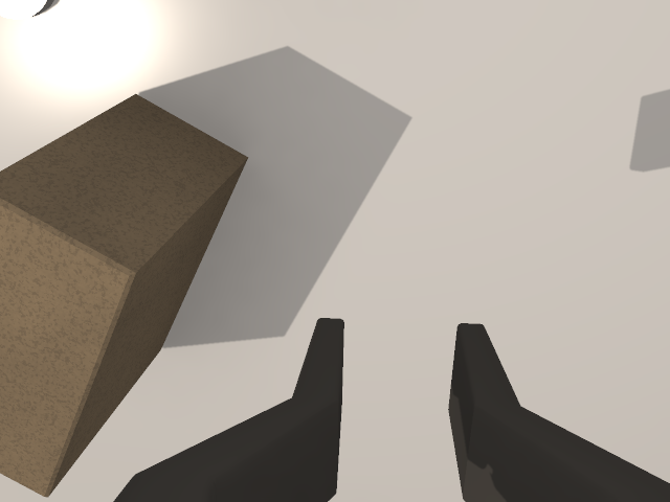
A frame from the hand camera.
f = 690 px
How much distance separates the camera from the spot at (214, 45) in centimetres? Number only. 17.2
If I'm looking through this camera, how far away is the box @ (73, 286) in centimetres? Number only. 13.6
Depth to the spot at (592, 386), please. In centimetres, please. Number only. 19.3
